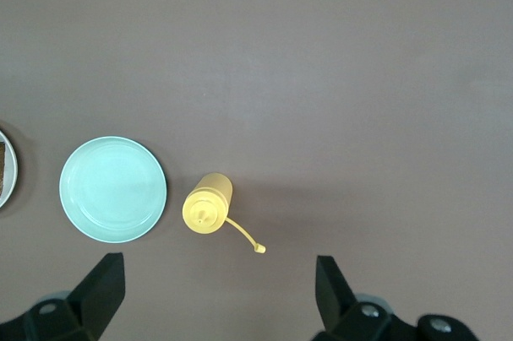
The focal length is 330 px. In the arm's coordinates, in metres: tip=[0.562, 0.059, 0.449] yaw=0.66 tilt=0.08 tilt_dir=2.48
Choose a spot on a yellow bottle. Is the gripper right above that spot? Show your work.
Yellow bottle: at (205, 207)
Where the gripper would land: (241, 168)
Offset right in the image ≈ -0.045 m
Offset up in the image ≈ -0.036 m
Image right, in the arm's axes = (cos(yaw), sin(yaw)) = (cos(0.66), sin(0.66)) = (0.790, 0.613)
Image up, in the arm's axes = (-sin(yaw), cos(yaw)) = (-0.613, 0.790)
Move = offset right × image right + offset up × image up = -0.045 × (0.790, 0.613) + (-0.036) × (-0.613, 0.790) = (-0.013, -0.056) m
Target = tip + move = (0.562, 0.059) + (-0.013, -0.056) = (0.549, 0.003) m
Distance to move = √((-0.013)² + (-0.056)²) = 0.057 m
Lined up (within 0.02 m)? 0.057 ≥ 0.02, so no
